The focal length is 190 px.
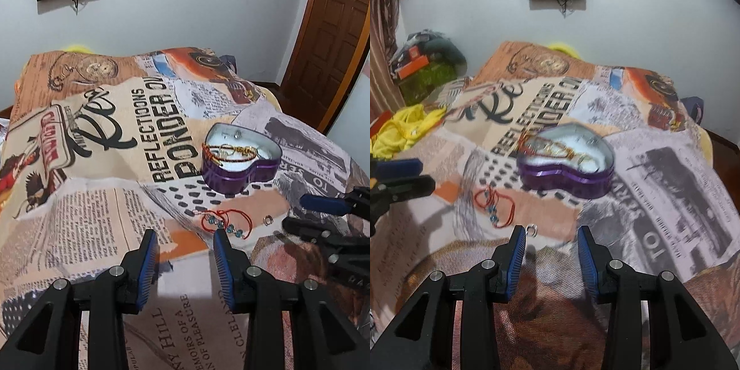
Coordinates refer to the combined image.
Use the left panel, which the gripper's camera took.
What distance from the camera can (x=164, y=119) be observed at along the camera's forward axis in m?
0.294

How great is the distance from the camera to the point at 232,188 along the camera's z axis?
0.206 meters

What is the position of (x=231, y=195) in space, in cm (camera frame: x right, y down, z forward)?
(5.2, 1.2, 21.2)

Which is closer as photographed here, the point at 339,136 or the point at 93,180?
the point at 93,180

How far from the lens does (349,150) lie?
902 millimetres

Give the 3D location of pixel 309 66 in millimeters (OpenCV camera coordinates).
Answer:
(1280, -1225, 1397)

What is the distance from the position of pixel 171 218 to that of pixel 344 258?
14.8 centimetres

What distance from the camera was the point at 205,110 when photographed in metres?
0.329

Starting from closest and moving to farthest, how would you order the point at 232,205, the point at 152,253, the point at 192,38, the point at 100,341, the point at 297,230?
the point at 100,341, the point at 152,253, the point at 297,230, the point at 232,205, the point at 192,38

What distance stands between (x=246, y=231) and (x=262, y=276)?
4.47 inches

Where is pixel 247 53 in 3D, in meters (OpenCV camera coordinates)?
(0.595, -1.277, 1.479)

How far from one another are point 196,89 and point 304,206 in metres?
0.303

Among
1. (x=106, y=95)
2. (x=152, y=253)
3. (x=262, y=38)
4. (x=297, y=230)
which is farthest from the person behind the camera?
(x=262, y=38)

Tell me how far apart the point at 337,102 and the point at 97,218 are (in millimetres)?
1360

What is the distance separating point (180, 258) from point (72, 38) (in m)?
1.431

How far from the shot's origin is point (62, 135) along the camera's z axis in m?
0.245

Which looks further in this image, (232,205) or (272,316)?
(232,205)

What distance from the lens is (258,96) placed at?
44.6cm

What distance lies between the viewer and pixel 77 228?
13.4 cm

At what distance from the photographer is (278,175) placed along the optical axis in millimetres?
234

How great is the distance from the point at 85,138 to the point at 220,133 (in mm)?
187

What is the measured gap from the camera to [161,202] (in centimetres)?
18.8
